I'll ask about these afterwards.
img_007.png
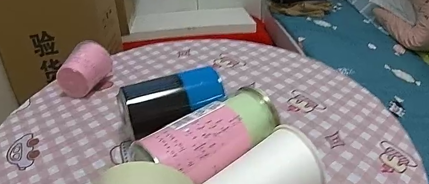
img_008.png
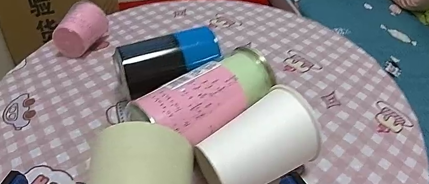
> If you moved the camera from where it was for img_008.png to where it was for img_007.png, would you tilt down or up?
up
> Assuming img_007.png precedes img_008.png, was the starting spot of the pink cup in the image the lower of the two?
yes
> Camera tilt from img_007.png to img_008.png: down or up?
down
